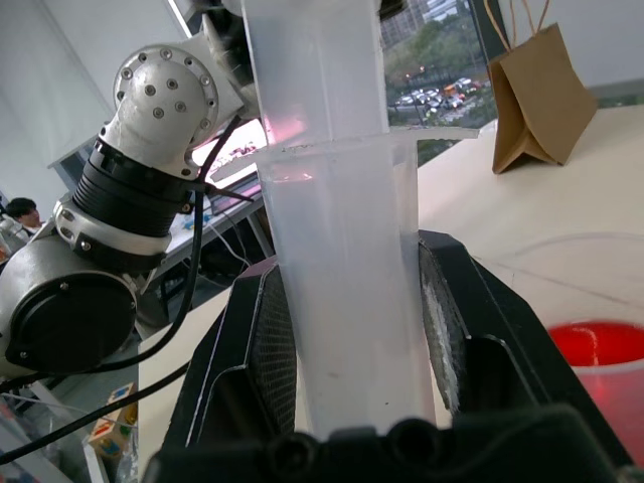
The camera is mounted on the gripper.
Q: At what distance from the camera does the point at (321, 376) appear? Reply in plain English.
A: Roughly 9.4 cm.
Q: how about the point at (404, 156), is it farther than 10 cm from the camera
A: no
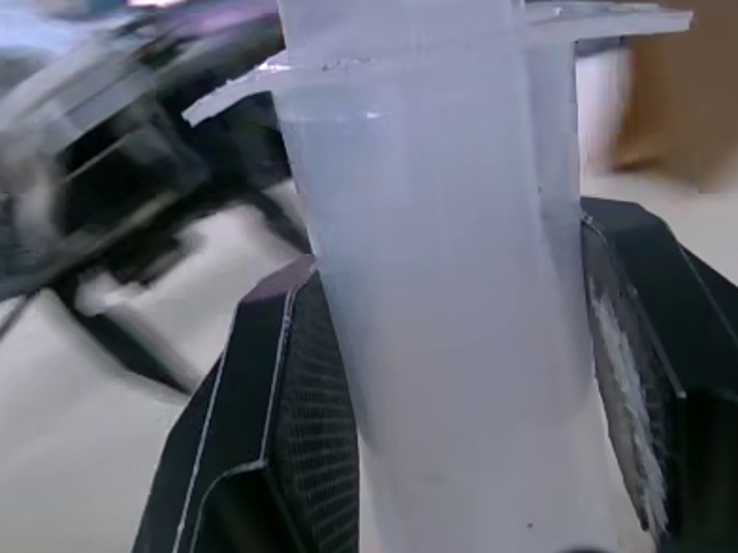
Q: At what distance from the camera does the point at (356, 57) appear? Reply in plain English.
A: Roughly 7.9 cm.
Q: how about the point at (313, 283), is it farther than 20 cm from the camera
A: no
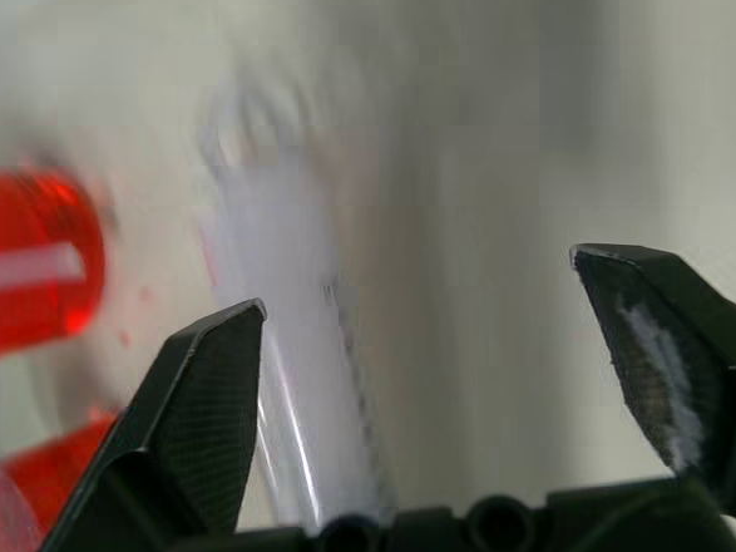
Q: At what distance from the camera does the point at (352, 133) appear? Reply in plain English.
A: Roughly 15.4 cm.
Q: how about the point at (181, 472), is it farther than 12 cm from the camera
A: no
